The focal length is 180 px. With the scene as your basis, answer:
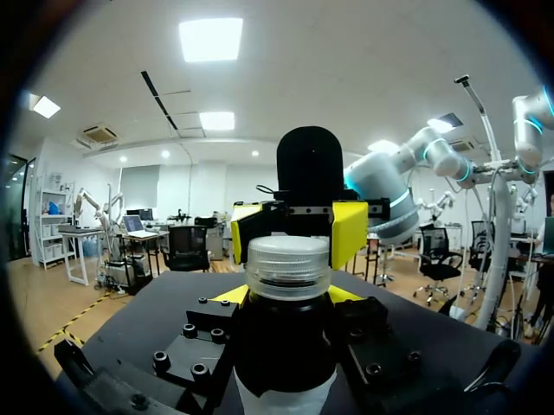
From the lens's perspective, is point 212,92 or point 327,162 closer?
point 327,162

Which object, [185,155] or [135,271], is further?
[185,155]

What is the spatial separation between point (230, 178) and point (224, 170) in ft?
0.710

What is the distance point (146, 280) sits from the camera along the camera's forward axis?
6.698ft

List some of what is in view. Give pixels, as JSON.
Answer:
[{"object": "bottle cap", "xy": [288, 266]}]

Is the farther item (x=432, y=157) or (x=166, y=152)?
(x=166, y=152)

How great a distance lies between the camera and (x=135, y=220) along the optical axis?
173.9 cm

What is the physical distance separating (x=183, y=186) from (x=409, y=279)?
486.9cm

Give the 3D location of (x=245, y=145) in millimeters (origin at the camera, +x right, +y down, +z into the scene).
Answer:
(-654, -1182, 2977)

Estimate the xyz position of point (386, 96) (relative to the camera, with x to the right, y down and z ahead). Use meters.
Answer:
(1.209, -1.380, 1.571)

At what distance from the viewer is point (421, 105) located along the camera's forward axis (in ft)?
5.026

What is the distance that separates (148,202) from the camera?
11.520 feet

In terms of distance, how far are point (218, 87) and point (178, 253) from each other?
6.089 ft

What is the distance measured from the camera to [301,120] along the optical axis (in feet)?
7.728

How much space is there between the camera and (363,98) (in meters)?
1.704

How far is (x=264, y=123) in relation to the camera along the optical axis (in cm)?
243.7

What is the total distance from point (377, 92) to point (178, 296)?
2.401m

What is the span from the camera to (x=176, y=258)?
1.678 m
